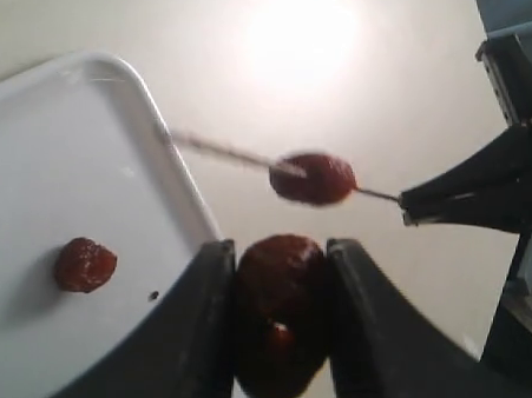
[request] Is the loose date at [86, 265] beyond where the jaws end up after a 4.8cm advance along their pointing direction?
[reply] yes
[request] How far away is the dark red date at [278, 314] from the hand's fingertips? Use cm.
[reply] 2.1cm from the fingertips.
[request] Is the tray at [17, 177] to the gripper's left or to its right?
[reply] left
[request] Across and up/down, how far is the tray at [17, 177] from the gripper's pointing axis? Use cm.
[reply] To line the gripper up with the tray at [17, 177] in its own frame, it should move 11.3cm left and 3.8cm down.
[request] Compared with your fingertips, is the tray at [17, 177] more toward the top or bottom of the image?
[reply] The tray at [17, 177] is closer to the top edge than the fingertips.
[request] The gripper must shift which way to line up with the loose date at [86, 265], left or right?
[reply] Left, as far as I can tell.
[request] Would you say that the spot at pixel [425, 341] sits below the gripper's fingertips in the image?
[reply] Yes.
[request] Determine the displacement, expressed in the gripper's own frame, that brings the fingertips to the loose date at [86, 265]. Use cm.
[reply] It's 8.3cm left, 7.4cm down and 11.6cm forward in the gripper's frame.
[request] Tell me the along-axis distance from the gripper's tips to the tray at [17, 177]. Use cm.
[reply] About 13.0cm, forward only.
